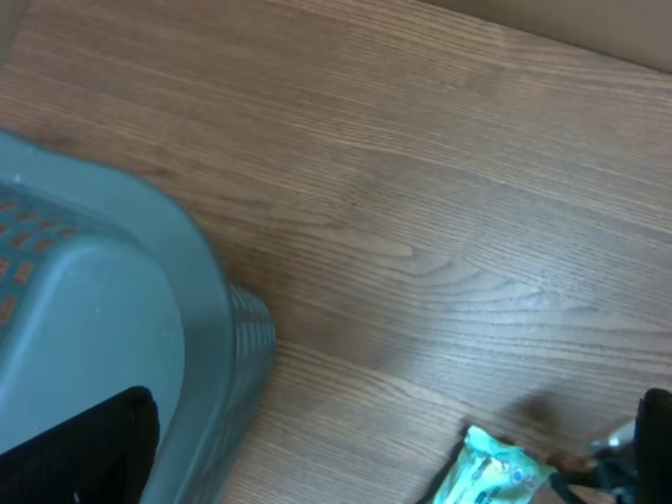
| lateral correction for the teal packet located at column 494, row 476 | Right. |
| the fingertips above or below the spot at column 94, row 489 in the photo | Above. |
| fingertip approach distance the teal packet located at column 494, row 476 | 7.6 in. |
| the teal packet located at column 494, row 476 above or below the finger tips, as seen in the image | Below. |
